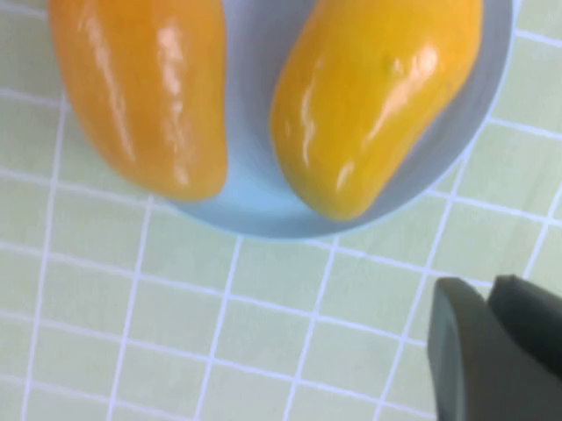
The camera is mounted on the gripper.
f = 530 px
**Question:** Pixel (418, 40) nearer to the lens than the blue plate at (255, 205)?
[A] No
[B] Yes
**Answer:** [B]

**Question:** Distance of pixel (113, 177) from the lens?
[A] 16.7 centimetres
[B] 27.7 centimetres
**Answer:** [B]

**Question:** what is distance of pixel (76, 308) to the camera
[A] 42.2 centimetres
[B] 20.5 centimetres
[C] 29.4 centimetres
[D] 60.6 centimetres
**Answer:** [C]

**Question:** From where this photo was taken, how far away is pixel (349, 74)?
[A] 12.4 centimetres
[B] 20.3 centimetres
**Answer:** [B]

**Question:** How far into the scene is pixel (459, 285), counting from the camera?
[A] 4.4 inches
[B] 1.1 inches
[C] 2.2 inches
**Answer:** [A]

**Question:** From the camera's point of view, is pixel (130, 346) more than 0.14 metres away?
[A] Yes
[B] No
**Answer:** [A]

